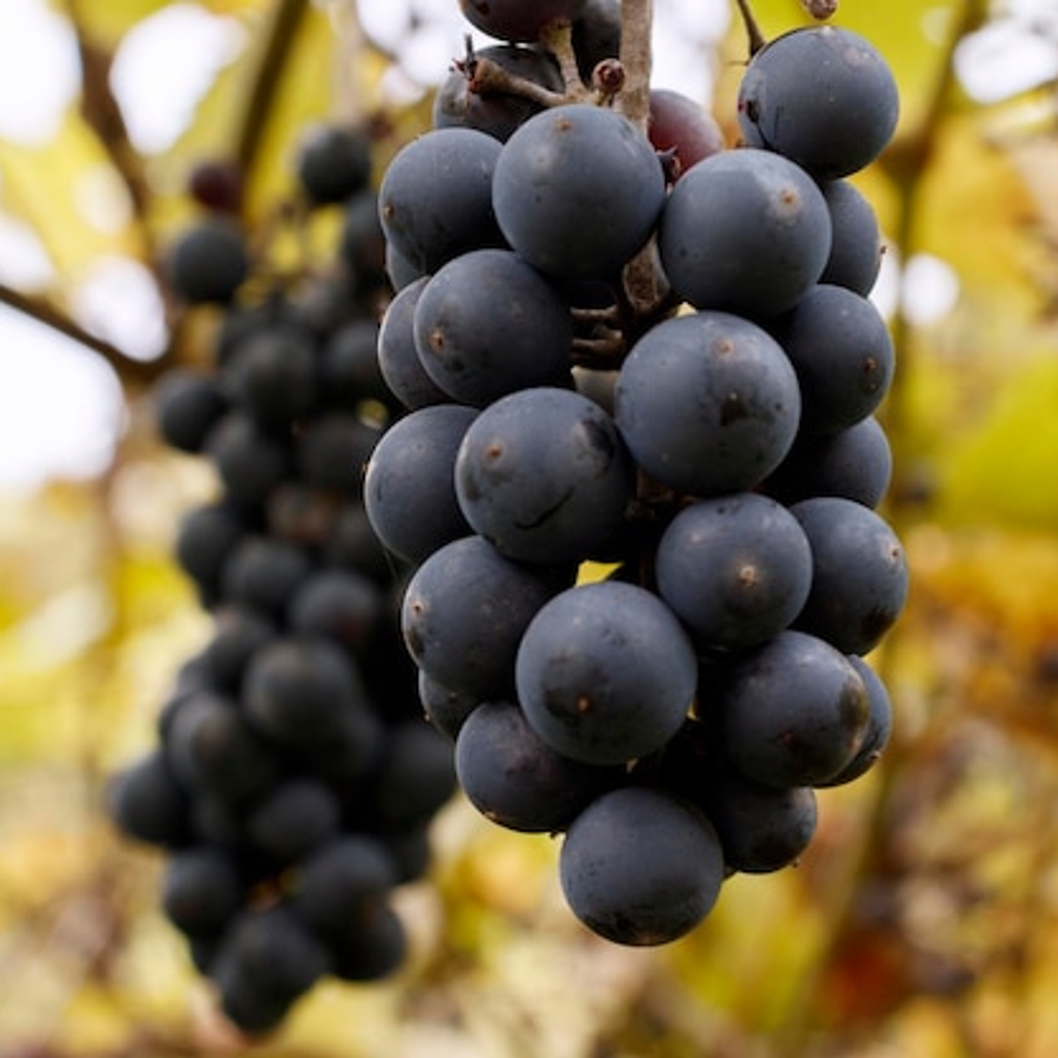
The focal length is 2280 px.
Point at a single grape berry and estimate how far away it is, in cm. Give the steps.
Pixel: (605, 673)
Edge pixels: (592, 584), (617, 762)
Size in pixels = √((617 − 592)² + (762 − 584)²) = 180 px
True size ≈ 1.7 cm
Distance from the camera = focal length × true size ÷ size in pixels = 2280 × 1.7 ÷ 180 = 21.5 cm
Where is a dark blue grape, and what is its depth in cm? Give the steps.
Pixel: (709, 404)
Edge pixels: (633, 348), (785, 455)
Size in pixels = √((785 − 633)² + (455 − 348)²) = 186 px
True size ≈ 1.7 cm
Distance from the camera = focal length × true size ÷ size in pixels = 2280 × 1.7 ÷ 186 = 20.8 cm
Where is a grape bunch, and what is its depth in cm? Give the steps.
Pixel: (285, 625)
Edge pixels: (277, 1021), (323, 130)
Size in pixels = √((323 − 277)² + (1021 − 130)²) = 892 px
True size ≈ 14.1 cm
Distance from the camera = focal length × true size ÷ size in pixels = 2280 × 14.1 ÷ 892 = 36.0 cm
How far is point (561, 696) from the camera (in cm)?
21.1
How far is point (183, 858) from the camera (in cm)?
37.3
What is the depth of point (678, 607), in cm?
21.7
